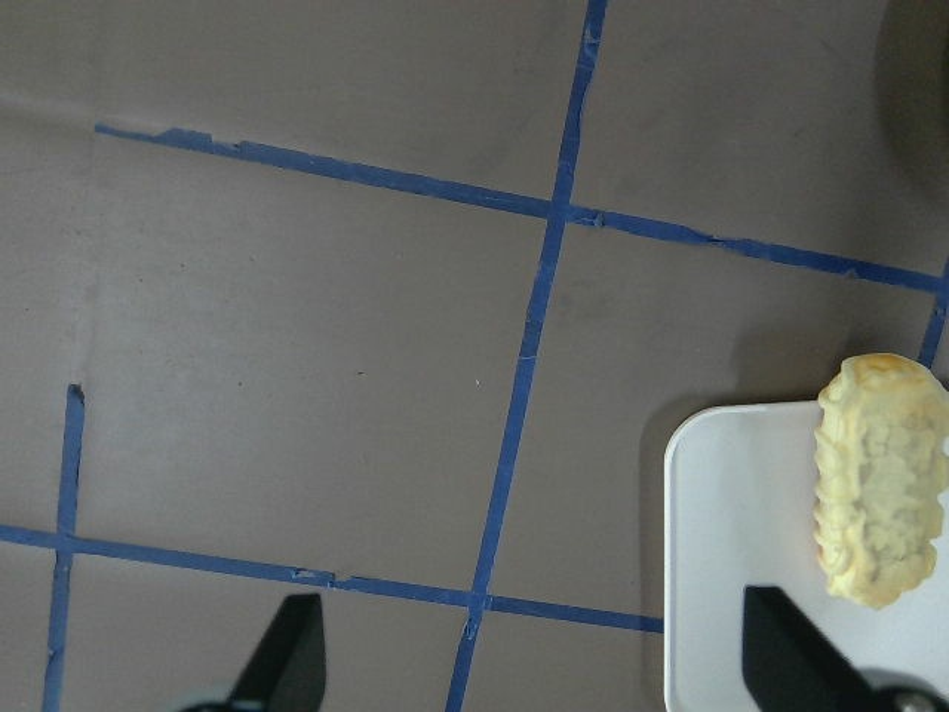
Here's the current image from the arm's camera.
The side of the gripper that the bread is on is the right.
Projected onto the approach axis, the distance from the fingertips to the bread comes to 20.7 cm.
